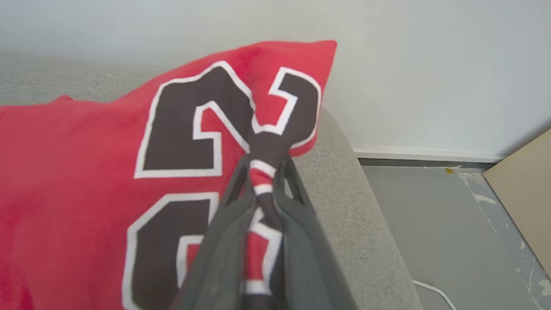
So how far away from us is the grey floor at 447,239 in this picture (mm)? 653 mm
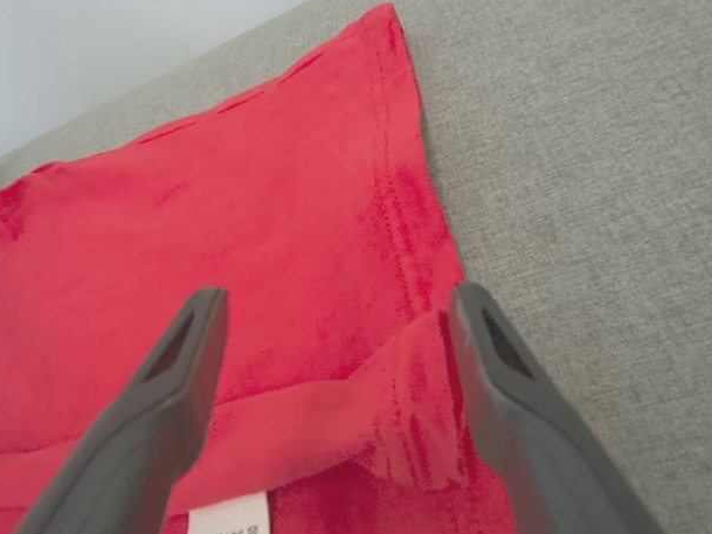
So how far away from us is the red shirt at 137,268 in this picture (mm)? 225 mm
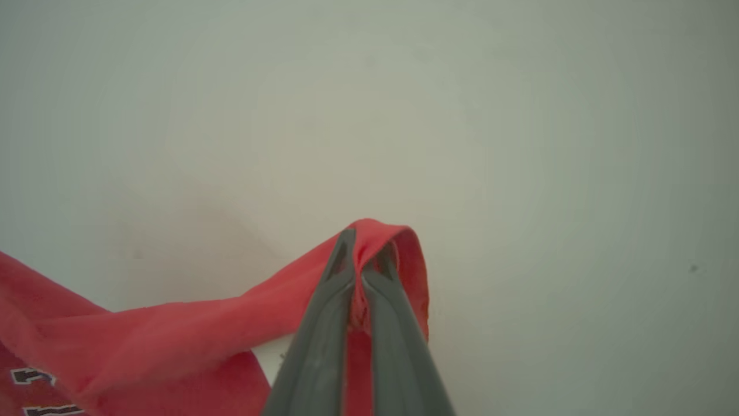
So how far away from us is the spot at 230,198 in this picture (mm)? 320 mm
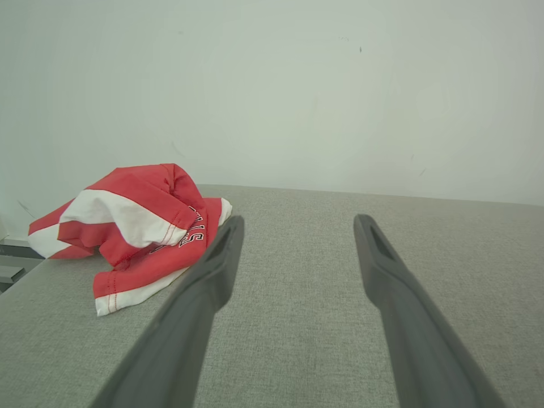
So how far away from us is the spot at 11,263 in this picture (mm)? 770 mm
